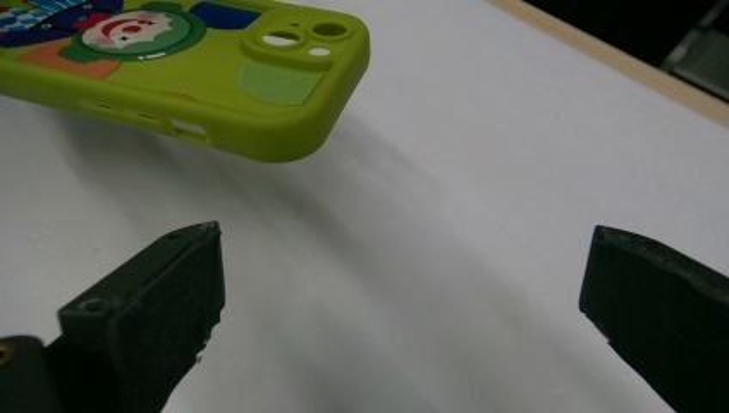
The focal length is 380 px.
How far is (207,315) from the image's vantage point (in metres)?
0.08

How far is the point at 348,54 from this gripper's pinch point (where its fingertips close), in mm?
61

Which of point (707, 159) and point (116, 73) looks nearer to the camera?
point (116, 73)

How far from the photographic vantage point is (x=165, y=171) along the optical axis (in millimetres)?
182

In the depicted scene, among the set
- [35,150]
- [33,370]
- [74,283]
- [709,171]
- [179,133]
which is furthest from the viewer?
[709,171]

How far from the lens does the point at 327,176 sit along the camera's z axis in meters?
0.19

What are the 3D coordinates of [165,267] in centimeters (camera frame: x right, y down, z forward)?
(-3.6, 1.1, 6.8)

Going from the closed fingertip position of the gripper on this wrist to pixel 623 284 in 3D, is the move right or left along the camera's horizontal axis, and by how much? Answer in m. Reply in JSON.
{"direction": "right", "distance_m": 0.046}

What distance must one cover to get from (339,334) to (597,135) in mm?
220

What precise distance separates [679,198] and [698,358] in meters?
0.21

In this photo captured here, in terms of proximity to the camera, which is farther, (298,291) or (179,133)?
(298,291)

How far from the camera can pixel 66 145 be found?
0.599 feet

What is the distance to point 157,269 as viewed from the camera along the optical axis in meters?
0.07

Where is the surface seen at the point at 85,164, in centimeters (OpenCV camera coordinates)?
(-13.4, -2.0, 17.7)

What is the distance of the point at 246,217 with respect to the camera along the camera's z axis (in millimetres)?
173

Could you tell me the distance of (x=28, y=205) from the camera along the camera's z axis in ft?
0.53

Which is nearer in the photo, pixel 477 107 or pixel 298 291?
pixel 298 291

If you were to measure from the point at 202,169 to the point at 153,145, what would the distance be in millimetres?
30

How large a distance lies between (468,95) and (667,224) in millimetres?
140

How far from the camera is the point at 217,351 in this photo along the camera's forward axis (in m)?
0.14

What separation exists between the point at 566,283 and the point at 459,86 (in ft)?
0.49

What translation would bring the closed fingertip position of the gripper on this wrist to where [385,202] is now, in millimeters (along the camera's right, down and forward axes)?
(2, -9, 78)

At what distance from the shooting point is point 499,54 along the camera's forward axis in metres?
0.30

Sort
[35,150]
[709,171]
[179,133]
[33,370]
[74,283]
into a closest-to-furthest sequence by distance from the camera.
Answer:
1. [33,370]
2. [179,133]
3. [74,283]
4. [35,150]
5. [709,171]

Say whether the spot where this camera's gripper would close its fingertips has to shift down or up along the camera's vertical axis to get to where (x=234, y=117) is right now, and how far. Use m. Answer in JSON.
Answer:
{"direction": "up", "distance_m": 0.031}

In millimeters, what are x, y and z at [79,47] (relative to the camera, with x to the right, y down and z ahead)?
(-92, -52, 120)

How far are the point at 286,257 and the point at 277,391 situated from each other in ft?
0.18
